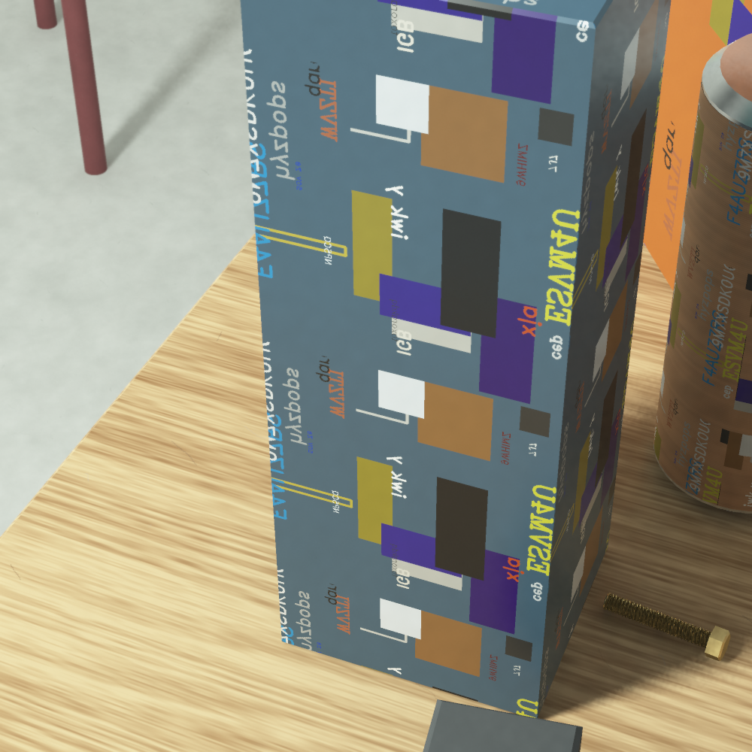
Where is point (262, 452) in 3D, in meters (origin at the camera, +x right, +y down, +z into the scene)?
(-0.034, 0.023, 0.522)

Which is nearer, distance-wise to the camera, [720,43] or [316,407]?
[316,407]

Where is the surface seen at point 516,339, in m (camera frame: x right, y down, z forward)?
(0.030, -0.008, 0.366)

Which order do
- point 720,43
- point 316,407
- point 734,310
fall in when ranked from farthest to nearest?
point 720,43, point 734,310, point 316,407

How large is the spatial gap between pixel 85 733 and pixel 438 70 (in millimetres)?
206

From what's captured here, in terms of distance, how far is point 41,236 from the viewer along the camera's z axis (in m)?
2.014

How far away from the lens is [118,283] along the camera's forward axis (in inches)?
76.52

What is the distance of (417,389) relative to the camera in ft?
1.268

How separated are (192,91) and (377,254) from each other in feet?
6.365

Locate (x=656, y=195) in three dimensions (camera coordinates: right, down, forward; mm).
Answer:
(95, -61, 580)

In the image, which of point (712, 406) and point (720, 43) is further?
point (720, 43)

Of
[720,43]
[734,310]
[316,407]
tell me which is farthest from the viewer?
[720,43]

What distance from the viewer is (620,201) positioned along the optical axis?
379 mm

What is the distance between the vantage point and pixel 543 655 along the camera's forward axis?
0.428 m

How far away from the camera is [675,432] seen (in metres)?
0.494

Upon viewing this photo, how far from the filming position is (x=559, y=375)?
0.368m

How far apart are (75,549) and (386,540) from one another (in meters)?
0.113

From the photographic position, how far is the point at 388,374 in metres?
0.387

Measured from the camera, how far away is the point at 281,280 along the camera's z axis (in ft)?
1.252

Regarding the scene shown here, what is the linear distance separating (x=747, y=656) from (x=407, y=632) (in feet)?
0.308

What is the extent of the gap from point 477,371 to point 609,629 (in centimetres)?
12.2

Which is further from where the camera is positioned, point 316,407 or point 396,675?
point 396,675

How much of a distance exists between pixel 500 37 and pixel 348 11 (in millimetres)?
31
